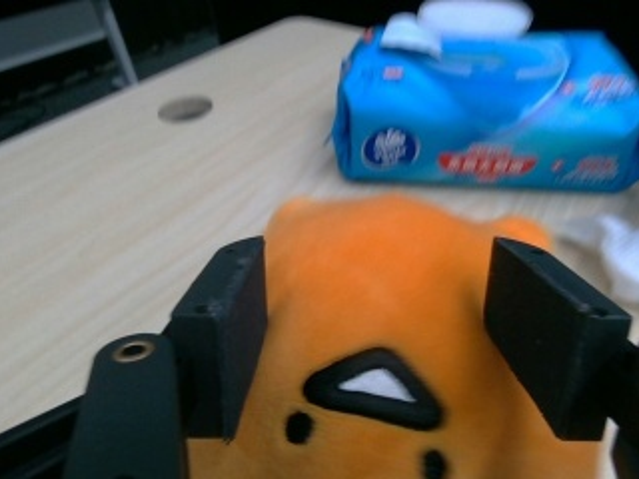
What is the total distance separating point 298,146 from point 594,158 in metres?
0.21

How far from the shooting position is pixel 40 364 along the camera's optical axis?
8.66 inches

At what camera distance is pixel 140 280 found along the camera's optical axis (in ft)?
0.84

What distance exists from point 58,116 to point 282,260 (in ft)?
6.95

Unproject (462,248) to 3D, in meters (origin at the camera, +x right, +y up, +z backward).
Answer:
(0.050, -0.003, -0.150)

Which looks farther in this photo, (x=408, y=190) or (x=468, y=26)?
(x=468, y=26)

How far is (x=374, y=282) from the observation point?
0.13 metres

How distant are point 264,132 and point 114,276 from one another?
0.557 ft

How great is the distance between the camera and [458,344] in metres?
0.11

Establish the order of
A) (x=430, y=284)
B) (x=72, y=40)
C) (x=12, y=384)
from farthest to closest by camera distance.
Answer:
(x=72, y=40) > (x=12, y=384) > (x=430, y=284)

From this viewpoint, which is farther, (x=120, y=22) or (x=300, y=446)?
(x=120, y=22)

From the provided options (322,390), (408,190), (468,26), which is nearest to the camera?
(322,390)

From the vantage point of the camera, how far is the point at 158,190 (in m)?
0.32

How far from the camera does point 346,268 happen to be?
13.3 centimetres

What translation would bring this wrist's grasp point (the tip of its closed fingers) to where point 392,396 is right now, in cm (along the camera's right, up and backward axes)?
(0.3, -3.0, 0.9)

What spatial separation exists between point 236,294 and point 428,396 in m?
0.06

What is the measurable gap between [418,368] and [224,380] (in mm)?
55

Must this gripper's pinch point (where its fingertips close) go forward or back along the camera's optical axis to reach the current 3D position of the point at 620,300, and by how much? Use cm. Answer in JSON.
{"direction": "forward", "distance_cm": 10.6}

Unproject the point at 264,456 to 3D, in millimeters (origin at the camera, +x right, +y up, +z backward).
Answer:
(-13, -54, -107)

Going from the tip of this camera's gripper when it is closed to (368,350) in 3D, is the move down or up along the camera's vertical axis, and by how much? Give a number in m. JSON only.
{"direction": "down", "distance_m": 0.021}

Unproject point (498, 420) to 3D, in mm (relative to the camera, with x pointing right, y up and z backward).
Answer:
(43, -43, -101)

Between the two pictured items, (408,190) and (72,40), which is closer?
(408,190)

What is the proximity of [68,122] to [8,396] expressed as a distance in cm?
27.2

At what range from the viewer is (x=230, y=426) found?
0.249 ft

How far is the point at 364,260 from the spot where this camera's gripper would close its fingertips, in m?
0.02

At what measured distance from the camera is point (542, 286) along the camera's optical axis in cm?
8.1

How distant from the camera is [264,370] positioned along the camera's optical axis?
0.11 metres
